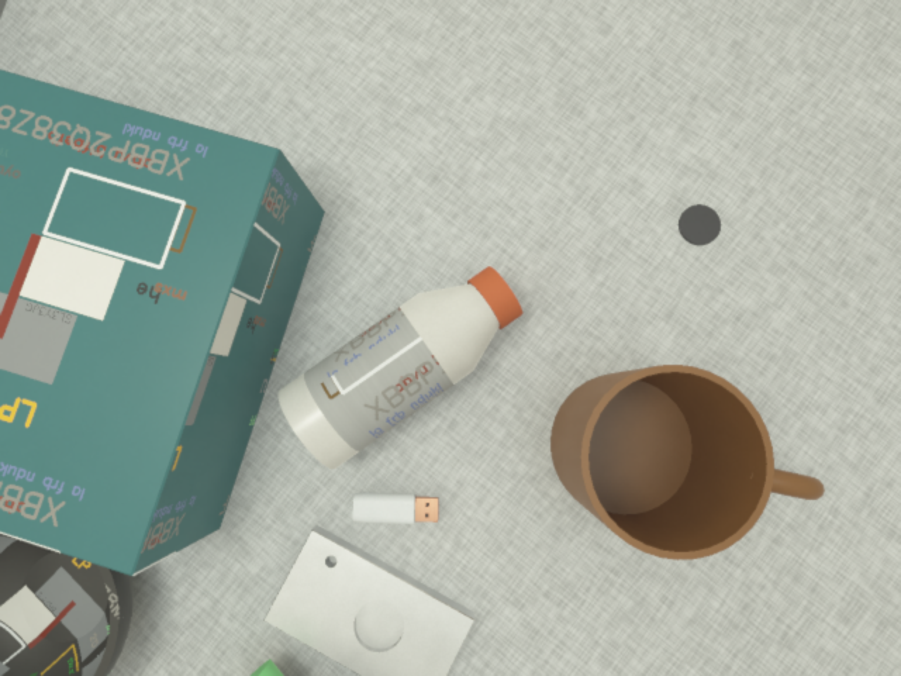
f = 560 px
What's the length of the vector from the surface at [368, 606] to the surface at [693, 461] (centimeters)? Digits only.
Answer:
18.3
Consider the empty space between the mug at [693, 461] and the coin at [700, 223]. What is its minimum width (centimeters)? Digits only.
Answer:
7.9
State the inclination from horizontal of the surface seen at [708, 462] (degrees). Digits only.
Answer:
90
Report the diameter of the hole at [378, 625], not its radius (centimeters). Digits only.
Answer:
2.5
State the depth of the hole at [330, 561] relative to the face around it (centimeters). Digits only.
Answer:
0.9
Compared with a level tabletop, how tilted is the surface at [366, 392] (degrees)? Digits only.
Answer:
10
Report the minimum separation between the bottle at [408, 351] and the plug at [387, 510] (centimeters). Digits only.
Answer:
2.0
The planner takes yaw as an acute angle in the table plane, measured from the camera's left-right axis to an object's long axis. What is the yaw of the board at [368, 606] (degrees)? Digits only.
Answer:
28
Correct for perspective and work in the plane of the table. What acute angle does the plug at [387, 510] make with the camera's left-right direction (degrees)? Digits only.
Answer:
1
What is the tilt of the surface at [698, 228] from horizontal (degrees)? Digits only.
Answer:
0
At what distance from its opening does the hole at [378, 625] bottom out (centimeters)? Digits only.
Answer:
0.4
